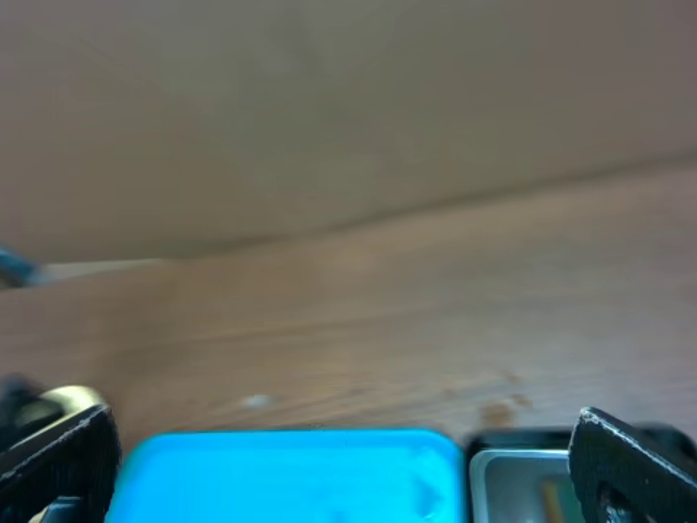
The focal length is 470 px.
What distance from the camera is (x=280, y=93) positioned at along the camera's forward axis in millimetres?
522

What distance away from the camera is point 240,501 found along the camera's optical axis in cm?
51.5

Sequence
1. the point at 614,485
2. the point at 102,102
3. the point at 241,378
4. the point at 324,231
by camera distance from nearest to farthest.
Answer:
the point at 614,485 → the point at 102,102 → the point at 241,378 → the point at 324,231

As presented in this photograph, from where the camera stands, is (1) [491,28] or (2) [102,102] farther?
(2) [102,102]

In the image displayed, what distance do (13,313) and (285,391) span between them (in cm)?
66.1

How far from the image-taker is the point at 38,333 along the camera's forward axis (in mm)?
835

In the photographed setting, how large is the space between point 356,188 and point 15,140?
0.448 m

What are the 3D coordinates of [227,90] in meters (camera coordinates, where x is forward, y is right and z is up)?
(0.521, -0.135, 0.190)

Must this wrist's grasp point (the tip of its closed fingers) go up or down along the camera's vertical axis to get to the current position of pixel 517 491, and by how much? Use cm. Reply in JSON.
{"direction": "down", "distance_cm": 17.4}

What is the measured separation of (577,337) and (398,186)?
0.286m

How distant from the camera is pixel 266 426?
22.10 inches

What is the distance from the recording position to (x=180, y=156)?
23.88 inches

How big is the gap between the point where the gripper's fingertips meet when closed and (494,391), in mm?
436

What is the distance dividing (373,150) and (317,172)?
0.083 m

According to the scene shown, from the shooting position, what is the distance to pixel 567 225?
0.576 meters

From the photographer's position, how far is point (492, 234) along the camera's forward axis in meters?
0.607

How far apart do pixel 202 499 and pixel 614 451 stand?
1.815 feet

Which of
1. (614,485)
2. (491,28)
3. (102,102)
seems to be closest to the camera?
(614,485)

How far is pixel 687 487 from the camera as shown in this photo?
6.5 centimetres

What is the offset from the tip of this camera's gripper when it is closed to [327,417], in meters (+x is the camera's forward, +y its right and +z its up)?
(0.446, -0.023, -0.145)

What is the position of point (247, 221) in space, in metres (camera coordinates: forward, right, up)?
(0.713, -0.153, 0.061)

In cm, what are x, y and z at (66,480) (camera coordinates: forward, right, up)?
(7.8, -4.8, -3.7)

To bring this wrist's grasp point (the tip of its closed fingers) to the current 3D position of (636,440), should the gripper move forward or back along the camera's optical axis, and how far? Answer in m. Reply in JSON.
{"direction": "back", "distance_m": 0.019}

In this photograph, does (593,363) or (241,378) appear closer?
(593,363)

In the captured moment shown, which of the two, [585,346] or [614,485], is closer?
[614,485]

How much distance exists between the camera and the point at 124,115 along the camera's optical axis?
0.557 m

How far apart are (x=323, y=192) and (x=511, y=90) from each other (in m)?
0.271
